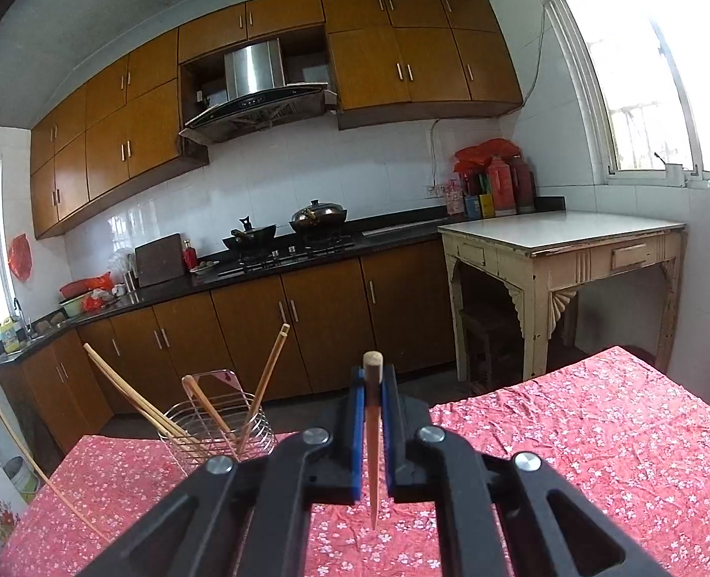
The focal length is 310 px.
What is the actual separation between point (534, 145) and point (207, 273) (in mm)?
2037

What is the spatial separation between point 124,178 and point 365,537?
1.986 metres

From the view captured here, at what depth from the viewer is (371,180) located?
182.0 cm

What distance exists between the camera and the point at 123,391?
0.899 ft

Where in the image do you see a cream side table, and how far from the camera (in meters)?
(566, 258), 0.612 meters

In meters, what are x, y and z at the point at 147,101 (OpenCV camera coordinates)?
(-1.226, -1.096, 1.264)

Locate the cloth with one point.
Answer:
[601, 450]

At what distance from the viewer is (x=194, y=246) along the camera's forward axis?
183.9cm

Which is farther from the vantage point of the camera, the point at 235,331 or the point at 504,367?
the point at 235,331

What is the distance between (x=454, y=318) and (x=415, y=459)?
55.12 inches

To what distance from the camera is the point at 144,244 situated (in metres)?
1.811

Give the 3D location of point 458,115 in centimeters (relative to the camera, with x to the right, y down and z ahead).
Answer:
(63.5, -110.0, 166.3)

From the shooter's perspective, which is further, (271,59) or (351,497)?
(271,59)

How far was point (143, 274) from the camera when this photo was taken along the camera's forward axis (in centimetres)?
177.7

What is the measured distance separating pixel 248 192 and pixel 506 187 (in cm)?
150.8

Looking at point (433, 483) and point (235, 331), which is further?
point (235, 331)

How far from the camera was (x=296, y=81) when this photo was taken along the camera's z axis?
1.631 m

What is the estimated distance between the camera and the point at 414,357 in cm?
152.1

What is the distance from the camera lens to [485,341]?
3.471 ft

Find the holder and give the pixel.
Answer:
(217, 432)
